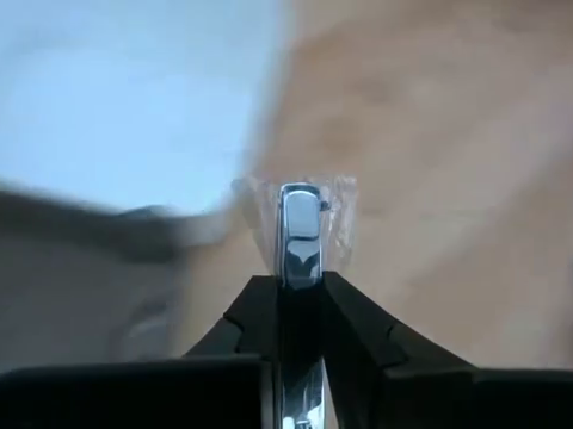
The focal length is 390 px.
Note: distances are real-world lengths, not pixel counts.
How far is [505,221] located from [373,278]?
106 millimetres

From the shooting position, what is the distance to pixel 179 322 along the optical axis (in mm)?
226

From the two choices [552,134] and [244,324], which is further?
[552,134]

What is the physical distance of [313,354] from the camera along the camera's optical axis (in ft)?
0.308

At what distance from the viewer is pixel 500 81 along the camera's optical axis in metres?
0.318

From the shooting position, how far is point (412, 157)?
0.283 m

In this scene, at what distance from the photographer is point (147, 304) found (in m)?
0.227

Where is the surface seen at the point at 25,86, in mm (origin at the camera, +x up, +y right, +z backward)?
(89, -182, -258)

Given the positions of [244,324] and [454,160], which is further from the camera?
[454,160]

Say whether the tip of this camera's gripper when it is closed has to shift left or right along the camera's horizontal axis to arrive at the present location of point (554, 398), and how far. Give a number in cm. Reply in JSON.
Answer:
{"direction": "right", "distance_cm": 2.1}

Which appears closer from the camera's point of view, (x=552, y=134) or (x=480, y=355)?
(x=480, y=355)

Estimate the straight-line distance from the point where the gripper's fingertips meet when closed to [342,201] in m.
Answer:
0.161

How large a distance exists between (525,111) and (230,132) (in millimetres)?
231

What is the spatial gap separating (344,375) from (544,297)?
0.243 metres

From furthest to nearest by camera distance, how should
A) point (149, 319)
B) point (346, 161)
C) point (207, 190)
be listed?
1. point (346, 161)
2. point (207, 190)
3. point (149, 319)

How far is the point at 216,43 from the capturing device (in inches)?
11.32

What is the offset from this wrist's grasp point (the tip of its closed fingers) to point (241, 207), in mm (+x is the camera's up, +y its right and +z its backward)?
(25, -34, -145)

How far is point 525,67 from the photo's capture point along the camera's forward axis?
1.073ft

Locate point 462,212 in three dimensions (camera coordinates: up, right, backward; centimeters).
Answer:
(0.1, 12.1, -27.4)

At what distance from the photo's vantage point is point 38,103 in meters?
0.256

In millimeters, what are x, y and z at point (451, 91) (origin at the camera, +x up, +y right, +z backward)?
(96, 128, -309)

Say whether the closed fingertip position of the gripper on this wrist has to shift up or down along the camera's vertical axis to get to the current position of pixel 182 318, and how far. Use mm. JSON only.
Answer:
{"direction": "down", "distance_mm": 42}

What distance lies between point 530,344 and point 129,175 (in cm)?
27.8

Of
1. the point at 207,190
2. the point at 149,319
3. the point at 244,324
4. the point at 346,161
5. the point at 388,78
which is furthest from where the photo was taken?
the point at 388,78

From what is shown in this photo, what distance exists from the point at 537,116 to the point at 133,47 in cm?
31.2

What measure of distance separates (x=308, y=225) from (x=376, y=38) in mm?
270

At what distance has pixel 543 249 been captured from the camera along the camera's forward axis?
27.2cm
